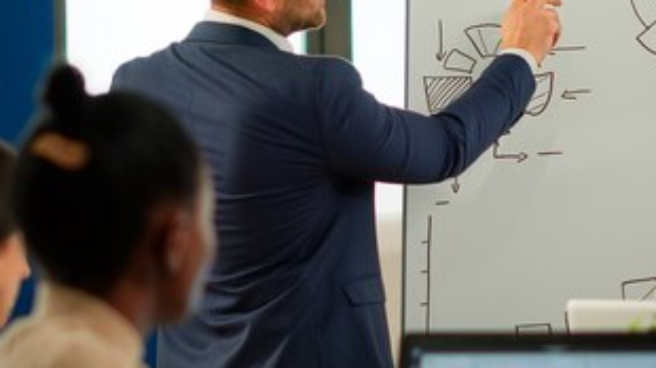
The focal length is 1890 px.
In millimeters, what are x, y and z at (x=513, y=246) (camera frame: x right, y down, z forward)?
(355, 120, 3626)

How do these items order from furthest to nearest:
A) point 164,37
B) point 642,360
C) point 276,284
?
point 164,37, point 276,284, point 642,360

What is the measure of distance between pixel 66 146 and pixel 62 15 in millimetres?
4006

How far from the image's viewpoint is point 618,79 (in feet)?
12.0

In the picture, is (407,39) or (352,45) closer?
(407,39)

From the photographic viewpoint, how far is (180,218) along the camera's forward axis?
1.44m

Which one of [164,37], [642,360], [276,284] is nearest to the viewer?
[642,360]

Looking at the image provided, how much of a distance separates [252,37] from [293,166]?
0.24m

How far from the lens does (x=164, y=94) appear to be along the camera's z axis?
331cm

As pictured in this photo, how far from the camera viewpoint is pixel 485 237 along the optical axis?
363 centimetres

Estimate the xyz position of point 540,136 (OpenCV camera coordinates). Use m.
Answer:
(0.41, -0.09, 3.64)

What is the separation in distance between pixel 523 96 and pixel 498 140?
28 cm

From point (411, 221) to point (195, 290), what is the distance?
2.20m

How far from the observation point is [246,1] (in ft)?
10.6

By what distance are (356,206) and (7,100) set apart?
199cm

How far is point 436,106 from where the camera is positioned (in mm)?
3702

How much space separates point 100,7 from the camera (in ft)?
17.8

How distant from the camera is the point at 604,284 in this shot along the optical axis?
3.62 m

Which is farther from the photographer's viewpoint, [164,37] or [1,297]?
[164,37]

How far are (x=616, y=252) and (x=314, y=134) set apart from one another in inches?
29.9

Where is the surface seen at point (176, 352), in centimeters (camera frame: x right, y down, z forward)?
(-26, 29, 334)

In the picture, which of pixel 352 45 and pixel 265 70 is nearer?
pixel 265 70

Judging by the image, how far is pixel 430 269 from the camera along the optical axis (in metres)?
3.64
